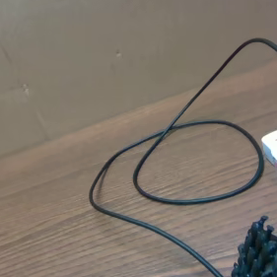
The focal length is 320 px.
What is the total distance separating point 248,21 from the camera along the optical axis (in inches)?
22.96

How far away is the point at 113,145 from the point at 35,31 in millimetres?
250

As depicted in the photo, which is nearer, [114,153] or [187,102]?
[114,153]

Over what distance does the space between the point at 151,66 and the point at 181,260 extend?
1.257 ft

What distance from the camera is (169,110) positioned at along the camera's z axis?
1.880 feet

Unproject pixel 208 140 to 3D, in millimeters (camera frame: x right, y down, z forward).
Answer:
(94, 2, 460)

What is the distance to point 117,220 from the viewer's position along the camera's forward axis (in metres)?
0.379

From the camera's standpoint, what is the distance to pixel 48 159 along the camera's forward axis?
570mm

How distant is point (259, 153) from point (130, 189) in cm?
16.0

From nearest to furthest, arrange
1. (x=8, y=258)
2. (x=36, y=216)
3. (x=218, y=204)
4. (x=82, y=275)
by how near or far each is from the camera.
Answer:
(x=82, y=275), (x=218, y=204), (x=8, y=258), (x=36, y=216)

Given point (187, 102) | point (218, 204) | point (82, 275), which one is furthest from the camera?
point (187, 102)

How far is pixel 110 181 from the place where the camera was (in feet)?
1.470

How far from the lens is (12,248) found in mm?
393

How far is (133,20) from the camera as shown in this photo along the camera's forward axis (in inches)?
22.04

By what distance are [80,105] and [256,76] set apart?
1.049ft

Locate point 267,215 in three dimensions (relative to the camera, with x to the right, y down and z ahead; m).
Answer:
(0.118, 0.071, 0.322)

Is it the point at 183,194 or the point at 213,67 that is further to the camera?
the point at 213,67

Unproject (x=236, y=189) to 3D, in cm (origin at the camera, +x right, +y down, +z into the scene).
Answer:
(10.2, 5.4, 35.9)

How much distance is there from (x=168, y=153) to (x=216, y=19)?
0.272 meters

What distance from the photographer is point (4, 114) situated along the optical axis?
61.5 cm

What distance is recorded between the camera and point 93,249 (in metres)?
0.351

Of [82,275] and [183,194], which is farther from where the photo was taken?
[183,194]

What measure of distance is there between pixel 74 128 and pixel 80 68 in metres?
0.126
